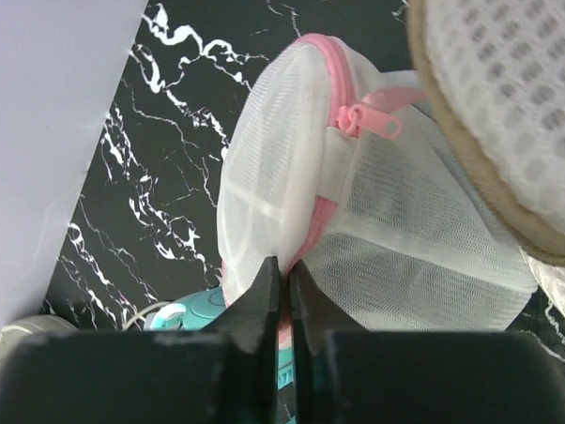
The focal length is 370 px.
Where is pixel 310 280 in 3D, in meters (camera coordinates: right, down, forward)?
(0.009, 0.022, 0.117)

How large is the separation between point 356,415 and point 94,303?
456 mm

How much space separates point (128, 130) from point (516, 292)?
33.2 centimetres

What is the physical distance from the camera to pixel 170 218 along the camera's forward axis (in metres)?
0.331

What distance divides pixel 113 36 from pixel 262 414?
1.133 ft

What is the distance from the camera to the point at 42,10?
271mm

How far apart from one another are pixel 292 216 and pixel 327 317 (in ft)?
0.156

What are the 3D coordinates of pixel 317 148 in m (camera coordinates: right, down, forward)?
(0.012, -0.022, 0.126)

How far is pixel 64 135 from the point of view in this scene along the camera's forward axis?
1.153 feet

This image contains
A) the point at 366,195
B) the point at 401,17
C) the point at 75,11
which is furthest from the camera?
the point at 75,11

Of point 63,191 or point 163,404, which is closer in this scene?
point 163,404

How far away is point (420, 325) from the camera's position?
0.510ft

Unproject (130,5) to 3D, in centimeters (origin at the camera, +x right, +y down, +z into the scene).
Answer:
(-12.6, -17.2, 30.9)

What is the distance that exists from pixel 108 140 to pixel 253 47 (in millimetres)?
189

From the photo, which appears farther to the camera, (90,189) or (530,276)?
(90,189)

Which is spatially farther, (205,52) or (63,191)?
(63,191)

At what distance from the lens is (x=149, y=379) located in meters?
0.032

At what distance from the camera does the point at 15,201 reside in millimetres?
364

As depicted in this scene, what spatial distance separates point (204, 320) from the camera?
0.222 meters

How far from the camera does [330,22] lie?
23.0 centimetres

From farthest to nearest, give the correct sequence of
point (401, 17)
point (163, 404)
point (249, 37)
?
point (249, 37)
point (401, 17)
point (163, 404)

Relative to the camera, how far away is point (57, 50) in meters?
0.295

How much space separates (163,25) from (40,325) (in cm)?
36.7
